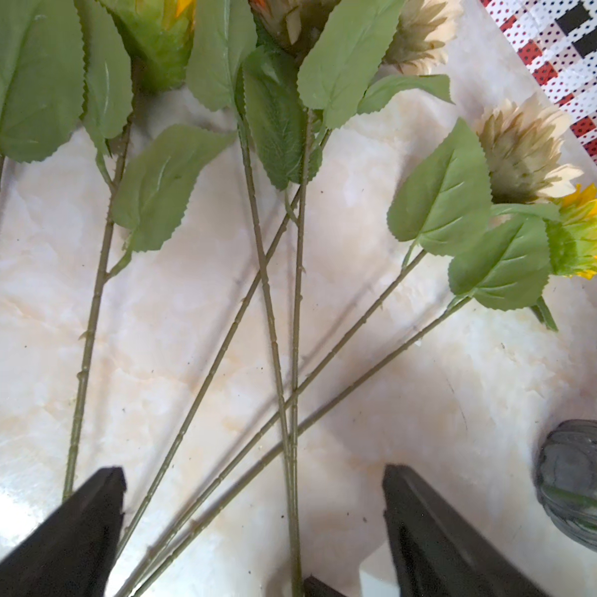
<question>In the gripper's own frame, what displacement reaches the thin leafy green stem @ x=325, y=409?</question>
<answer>Right: 53 millimetres; down: 93 millimetres; forward: 122 millimetres</answer>
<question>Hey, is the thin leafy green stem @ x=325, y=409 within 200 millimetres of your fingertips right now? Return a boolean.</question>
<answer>True</answer>
